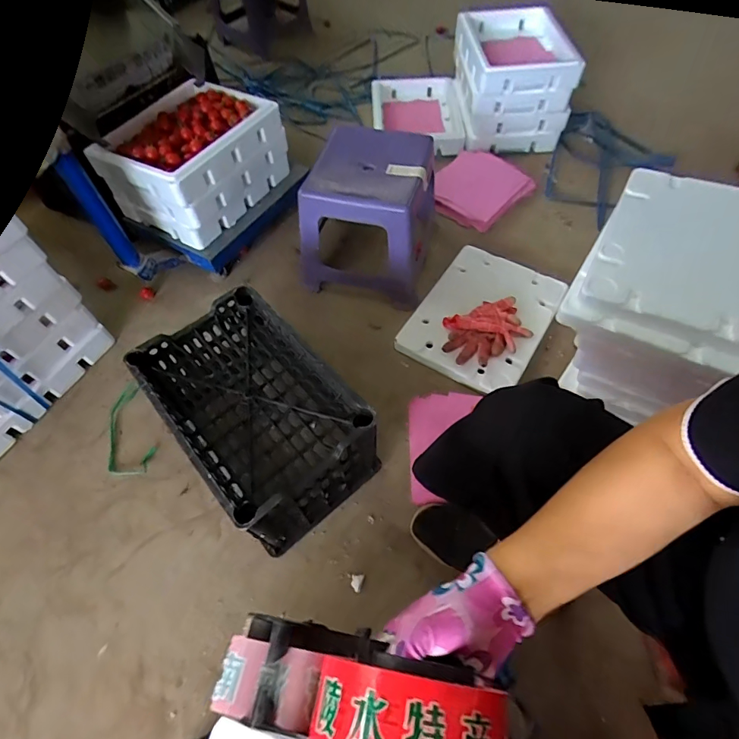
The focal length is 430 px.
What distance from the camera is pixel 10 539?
29.88 inches

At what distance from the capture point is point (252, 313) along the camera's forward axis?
2.570 feet

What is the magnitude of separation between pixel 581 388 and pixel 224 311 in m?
0.667

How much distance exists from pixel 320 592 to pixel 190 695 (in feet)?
0.758

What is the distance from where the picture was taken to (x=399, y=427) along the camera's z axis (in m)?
0.868

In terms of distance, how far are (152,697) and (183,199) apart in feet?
2.907

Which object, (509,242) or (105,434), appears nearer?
(105,434)

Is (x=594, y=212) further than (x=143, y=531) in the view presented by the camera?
Yes

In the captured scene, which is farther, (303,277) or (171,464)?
(303,277)

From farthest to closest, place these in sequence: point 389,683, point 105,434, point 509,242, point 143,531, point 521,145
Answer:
point 521,145, point 509,242, point 105,434, point 143,531, point 389,683

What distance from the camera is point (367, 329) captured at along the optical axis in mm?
967

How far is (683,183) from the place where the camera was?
0.751 m

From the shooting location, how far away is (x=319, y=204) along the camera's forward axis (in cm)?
86.5

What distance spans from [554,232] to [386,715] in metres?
1.184

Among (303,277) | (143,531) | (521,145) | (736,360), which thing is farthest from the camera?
(521,145)

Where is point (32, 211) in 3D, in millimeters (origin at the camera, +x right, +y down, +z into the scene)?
(-1050, -493, 1348)

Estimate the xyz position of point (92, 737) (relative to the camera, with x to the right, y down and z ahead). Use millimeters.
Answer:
(-396, 528, 620)

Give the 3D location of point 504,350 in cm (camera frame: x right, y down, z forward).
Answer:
(28.0, -3.8, 89.5)

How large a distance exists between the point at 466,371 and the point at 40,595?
2.760ft

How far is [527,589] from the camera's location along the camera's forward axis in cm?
31.1

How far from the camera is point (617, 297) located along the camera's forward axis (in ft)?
2.124

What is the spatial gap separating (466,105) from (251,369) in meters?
1.116

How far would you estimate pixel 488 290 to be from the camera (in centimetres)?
100.9
